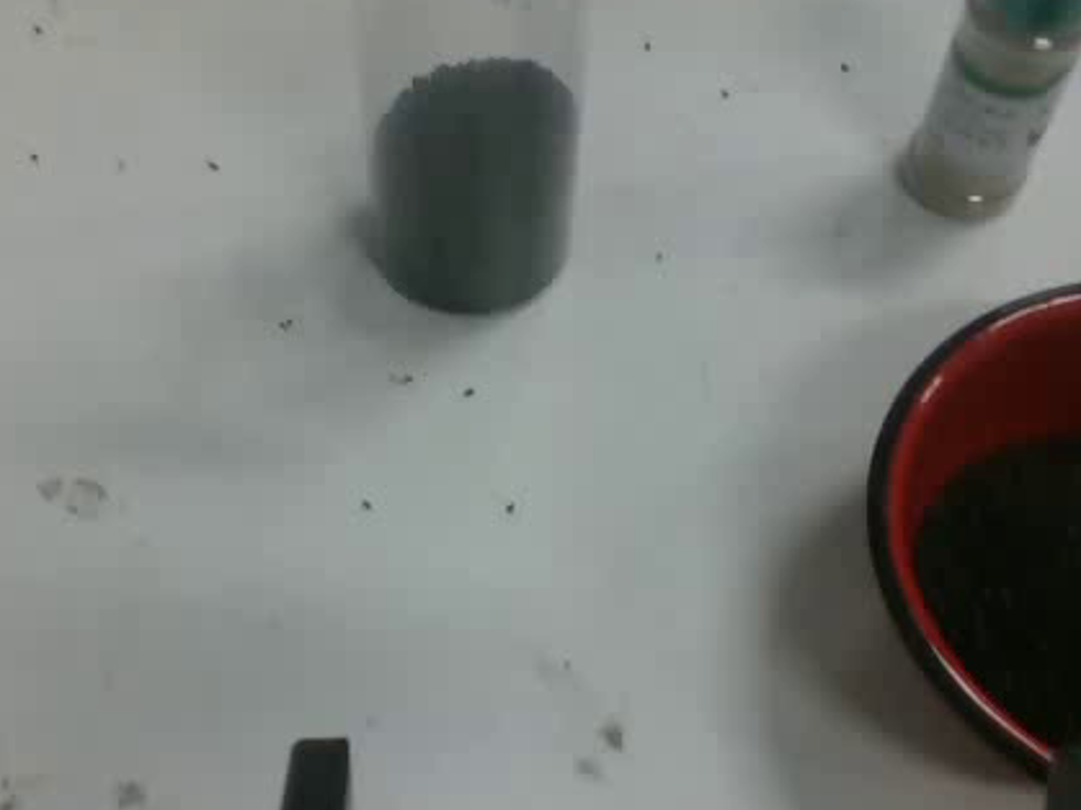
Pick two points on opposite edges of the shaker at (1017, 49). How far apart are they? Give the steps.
True size ≈ 3.4 cm
Endpoints: (958, 26), (1071, 70)
Size in the image = √((1071 - 958)² + (70 - 26)²) = 121 px
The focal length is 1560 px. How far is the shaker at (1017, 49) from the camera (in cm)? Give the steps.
Depth = focal length · true size / size in the image = 1560 · 3.4 / 121 = 43.8 cm
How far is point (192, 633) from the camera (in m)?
0.446
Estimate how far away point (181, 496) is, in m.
0.468
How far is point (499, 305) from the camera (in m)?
0.491
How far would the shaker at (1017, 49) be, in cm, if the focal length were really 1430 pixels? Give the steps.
Depth = focal length · true size / size in the image = 1430 · 3.4 / 121 = 40.2 cm
